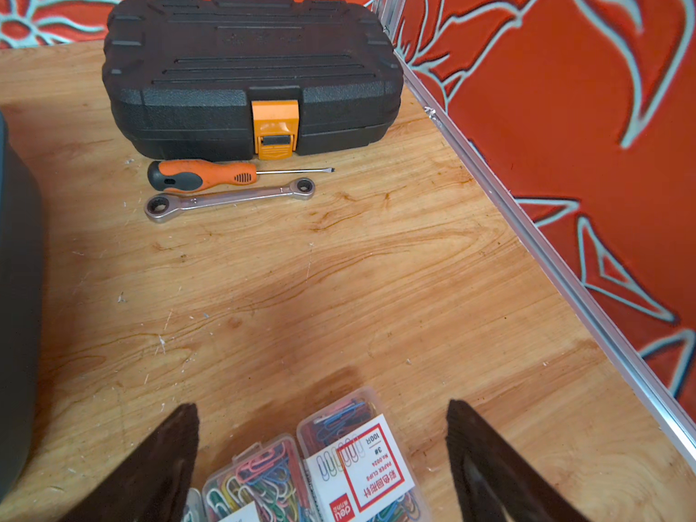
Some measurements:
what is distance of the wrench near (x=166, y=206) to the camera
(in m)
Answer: 0.244 meters.
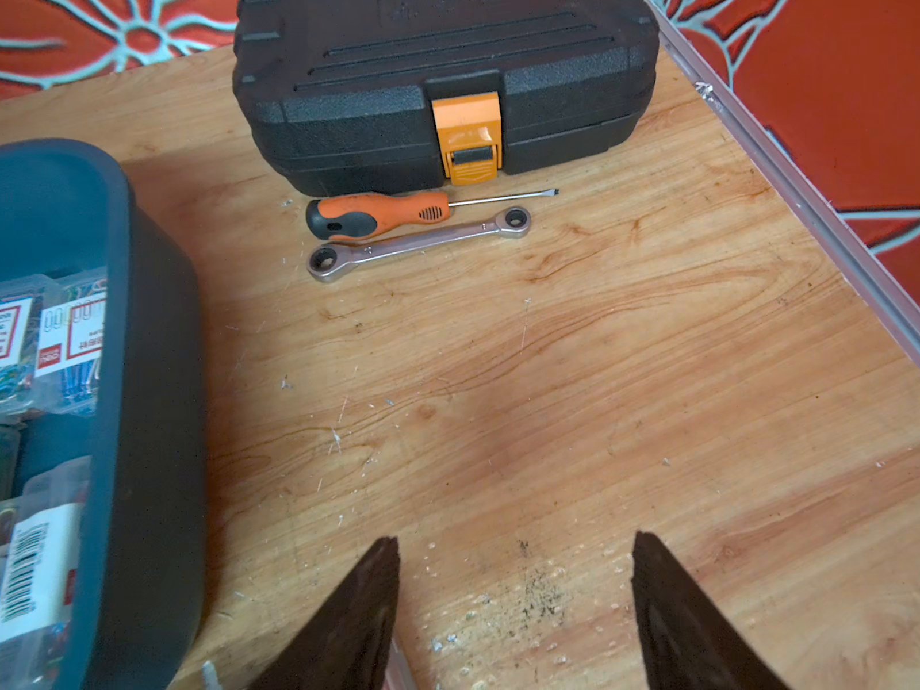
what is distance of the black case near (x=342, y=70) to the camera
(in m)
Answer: 0.208 meters.
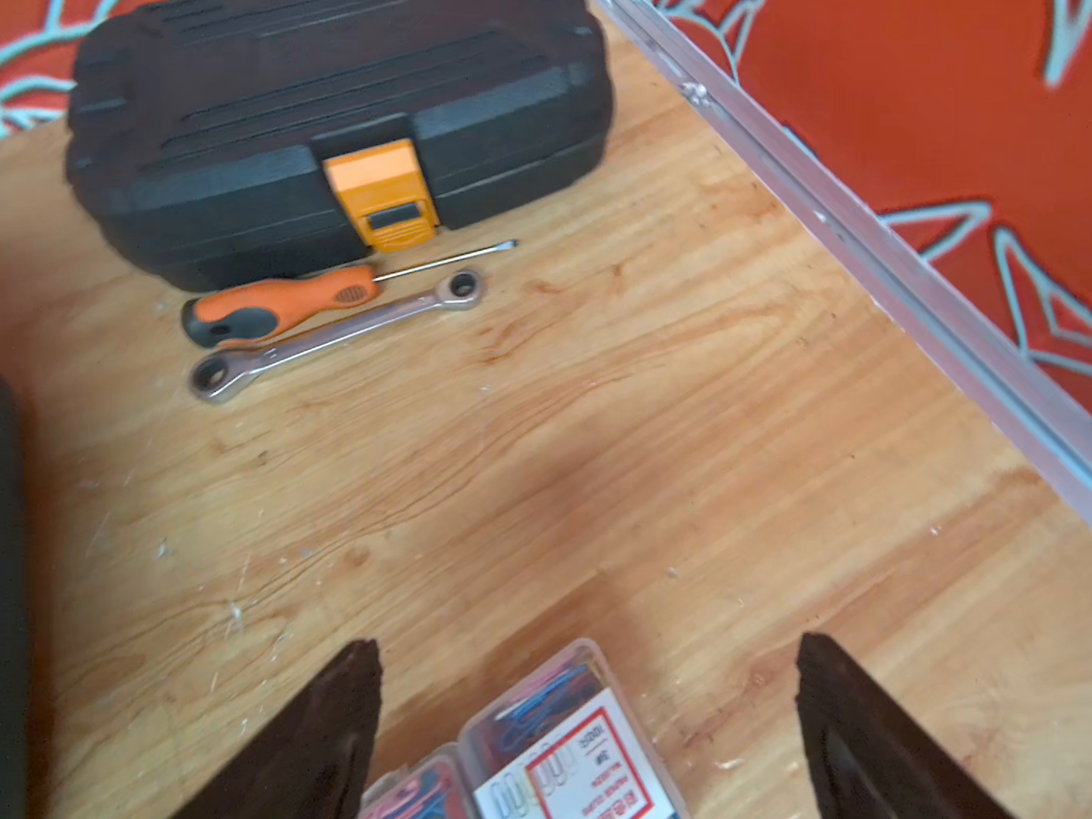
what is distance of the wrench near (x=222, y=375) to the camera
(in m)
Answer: 0.239 meters.
